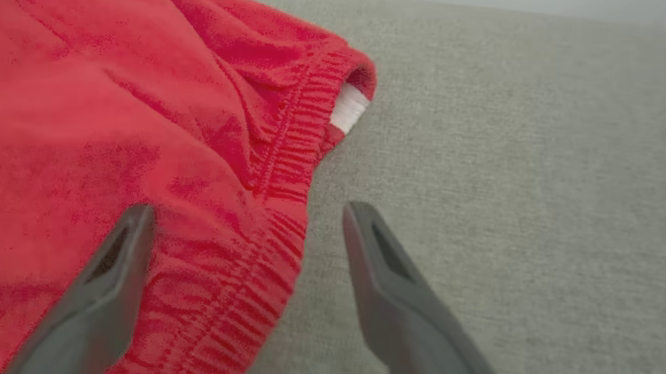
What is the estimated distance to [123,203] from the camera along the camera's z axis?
0.107 meters

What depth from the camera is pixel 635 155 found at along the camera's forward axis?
0.217m

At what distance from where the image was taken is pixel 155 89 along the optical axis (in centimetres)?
13.5

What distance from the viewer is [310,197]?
180mm

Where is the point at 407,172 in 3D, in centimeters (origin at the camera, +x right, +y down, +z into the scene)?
(2.9, -0.5, 19.7)

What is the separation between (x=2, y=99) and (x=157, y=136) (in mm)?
42

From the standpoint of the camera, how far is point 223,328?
0.107 meters

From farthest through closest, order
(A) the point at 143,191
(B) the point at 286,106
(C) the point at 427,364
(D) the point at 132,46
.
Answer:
(B) the point at 286,106
(D) the point at 132,46
(A) the point at 143,191
(C) the point at 427,364

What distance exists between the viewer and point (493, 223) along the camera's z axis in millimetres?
181

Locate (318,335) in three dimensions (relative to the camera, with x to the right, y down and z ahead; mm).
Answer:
(-4, 45, 144)

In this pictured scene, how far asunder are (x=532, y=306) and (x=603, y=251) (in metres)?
0.038

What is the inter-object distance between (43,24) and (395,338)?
0.133 m

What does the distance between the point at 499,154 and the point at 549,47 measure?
0.110 metres

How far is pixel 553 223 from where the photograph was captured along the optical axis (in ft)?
0.604

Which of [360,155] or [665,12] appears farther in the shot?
[665,12]

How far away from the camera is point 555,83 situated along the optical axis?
0.838 ft

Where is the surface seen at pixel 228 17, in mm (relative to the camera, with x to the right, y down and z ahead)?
(-40, -65, 182)

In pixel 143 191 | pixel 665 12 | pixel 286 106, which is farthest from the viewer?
pixel 665 12

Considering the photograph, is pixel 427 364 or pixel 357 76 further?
pixel 357 76

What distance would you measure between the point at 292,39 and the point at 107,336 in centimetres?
14.5

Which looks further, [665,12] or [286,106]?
[665,12]

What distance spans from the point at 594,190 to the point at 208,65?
0.494 feet

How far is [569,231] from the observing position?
18.2 centimetres
